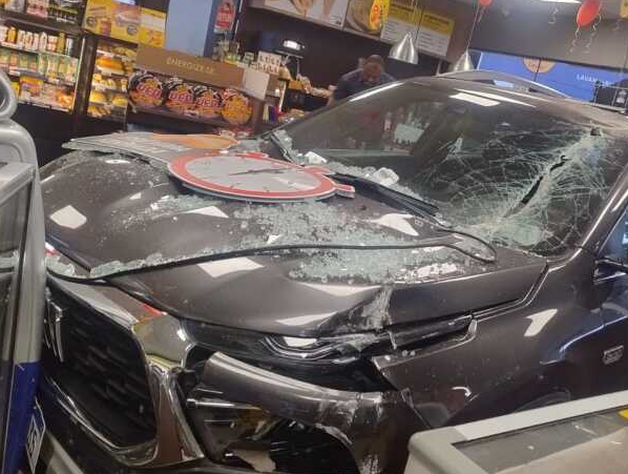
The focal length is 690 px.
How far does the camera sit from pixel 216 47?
372 inches

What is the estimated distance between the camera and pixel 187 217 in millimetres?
1908

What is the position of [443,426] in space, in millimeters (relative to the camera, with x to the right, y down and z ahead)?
(321, 466, 1675)

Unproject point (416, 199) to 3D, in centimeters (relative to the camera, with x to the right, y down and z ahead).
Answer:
(34, -13, 226)

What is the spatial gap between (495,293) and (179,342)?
0.83 m

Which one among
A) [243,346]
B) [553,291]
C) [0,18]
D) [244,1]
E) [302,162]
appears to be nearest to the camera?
[243,346]

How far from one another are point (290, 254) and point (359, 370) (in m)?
0.35

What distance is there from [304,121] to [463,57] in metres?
6.34

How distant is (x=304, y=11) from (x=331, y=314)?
892cm

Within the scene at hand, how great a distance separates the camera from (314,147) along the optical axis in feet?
9.24

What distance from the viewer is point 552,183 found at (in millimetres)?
2284

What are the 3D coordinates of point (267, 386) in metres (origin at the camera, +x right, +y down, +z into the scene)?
(-0.10, 0.32, 1.50)

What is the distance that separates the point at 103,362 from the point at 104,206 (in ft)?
1.58

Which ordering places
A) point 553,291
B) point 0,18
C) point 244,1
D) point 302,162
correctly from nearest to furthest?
1. point 553,291
2. point 302,162
3. point 0,18
4. point 244,1

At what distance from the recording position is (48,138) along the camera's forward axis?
727cm

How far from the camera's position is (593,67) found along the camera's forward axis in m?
9.83

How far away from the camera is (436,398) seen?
5.39 feet

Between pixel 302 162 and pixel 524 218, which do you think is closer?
pixel 524 218

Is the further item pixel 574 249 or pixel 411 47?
pixel 411 47

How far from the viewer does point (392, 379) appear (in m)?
1.59

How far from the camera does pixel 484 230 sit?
2118 mm

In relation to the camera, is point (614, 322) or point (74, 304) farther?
point (614, 322)

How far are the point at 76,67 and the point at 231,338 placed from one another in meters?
6.31
